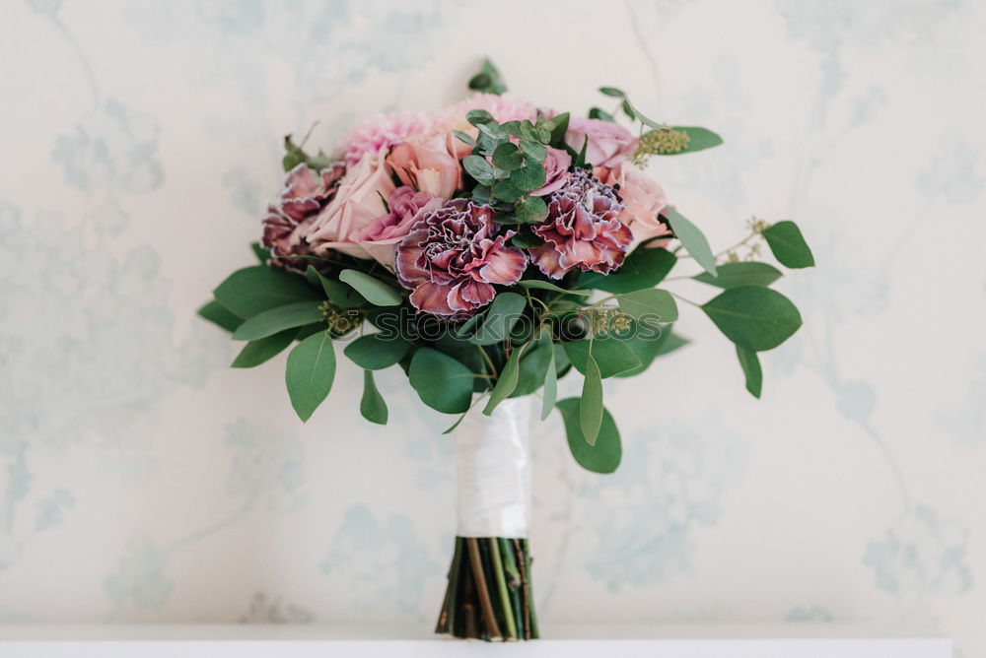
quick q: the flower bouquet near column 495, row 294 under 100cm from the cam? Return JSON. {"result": true}
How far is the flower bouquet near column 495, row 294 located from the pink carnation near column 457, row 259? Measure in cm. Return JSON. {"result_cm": 3.1}
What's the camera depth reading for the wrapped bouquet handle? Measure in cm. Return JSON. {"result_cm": 60.4}
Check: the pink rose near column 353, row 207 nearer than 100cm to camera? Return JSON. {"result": true}
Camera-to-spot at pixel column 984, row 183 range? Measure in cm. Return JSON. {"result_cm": 71.6}
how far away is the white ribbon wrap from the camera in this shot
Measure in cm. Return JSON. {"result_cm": 61.1}
